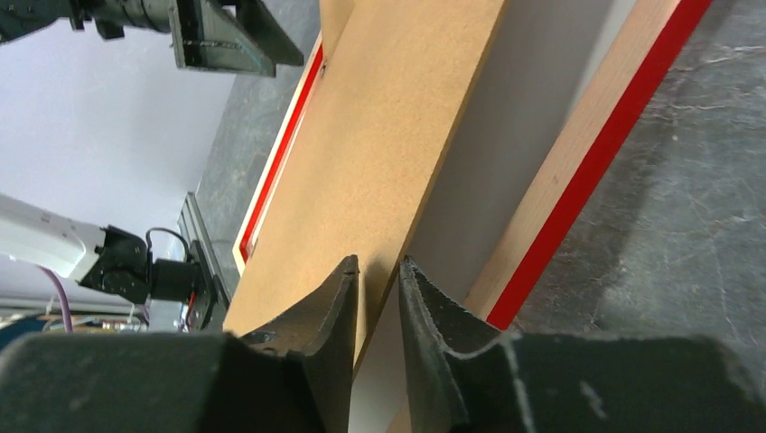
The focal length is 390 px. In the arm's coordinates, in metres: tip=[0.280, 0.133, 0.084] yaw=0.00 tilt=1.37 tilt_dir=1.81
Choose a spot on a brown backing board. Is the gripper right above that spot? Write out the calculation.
Brown backing board: pixel (392, 90)
Where the gripper would land: (378, 262)
Gap right in the image: about -0.006 m, after correcting for the viewing angle (in raw pixels, the point is right of the landing spot)
Gap up in the image: about 0.093 m
Image right, in the arm's axes = (cos(yaw), sin(yaw)) = (cos(0.00), sin(0.00)) = (1.000, 0.000)
Image up, in the arm's axes = (-sin(yaw), cos(yaw)) = (0.000, 1.000)
Move = gap right * image right + gap up * image up = -0.006 * (1.000, 0.000) + 0.093 * (0.000, 1.000) = (-0.006, 0.093) m
Target = tip + move = (0.280, 0.133) + (-0.006, 0.093) = (0.274, 0.226) m
Length of the move = sqrt((-0.006)^2 + 0.093^2) = 0.093 m
Lined up (within 0.02 m)? 0.093 >= 0.02, so no
